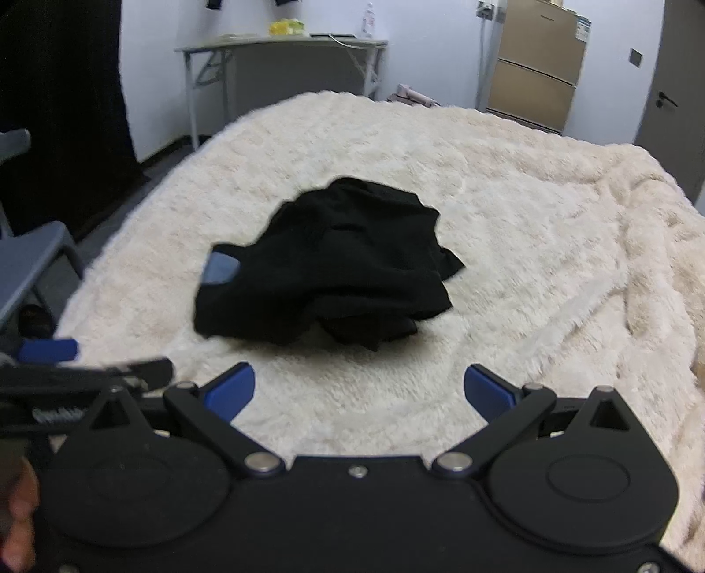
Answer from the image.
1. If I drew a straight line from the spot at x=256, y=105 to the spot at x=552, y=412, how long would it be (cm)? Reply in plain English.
The vector from the spot at x=256, y=105 to the spot at x=552, y=412 has a length of 214.5cm.
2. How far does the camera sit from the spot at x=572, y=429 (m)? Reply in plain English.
The distance between the lens and the spot at x=572, y=429 is 0.060m.
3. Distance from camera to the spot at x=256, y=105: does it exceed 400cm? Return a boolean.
false
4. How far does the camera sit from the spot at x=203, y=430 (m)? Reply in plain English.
The z-distance from the camera to the spot at x=203, y=430 is 0.062m.
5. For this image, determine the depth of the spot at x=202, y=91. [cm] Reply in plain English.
The z-distance from the camera to the spot at x=202, y=91 is 161.2cm.
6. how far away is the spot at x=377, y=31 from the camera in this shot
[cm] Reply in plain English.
The depth of the spot at x=377, y=31 is 131.0cm.
